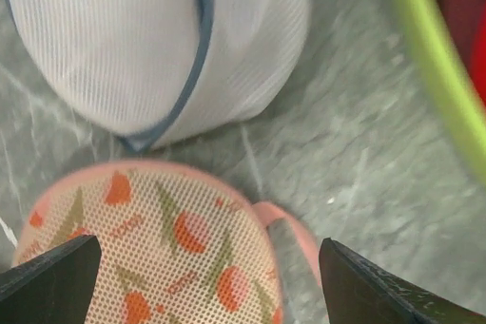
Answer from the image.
<question>Left or right in the image: which way should the laundry bag at x=163, y=44 be moved to line up with the gripper?</question>
<answer>right</answer>
<question>In the photo, do the fingertips sit to the right or to the left of the pink loop handle?</question>
<answer>left</answer>
<question>Should the laundry bag at x=163, y=44 go down or up in the frame in order to reach the pink loop handle?</question>
<answer>down</answer>
